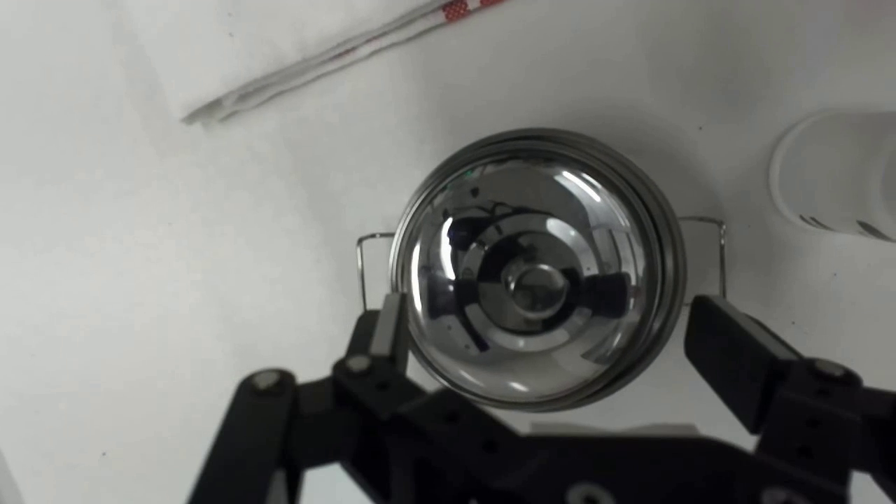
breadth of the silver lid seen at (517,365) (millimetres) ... 97
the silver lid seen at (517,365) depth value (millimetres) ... 177
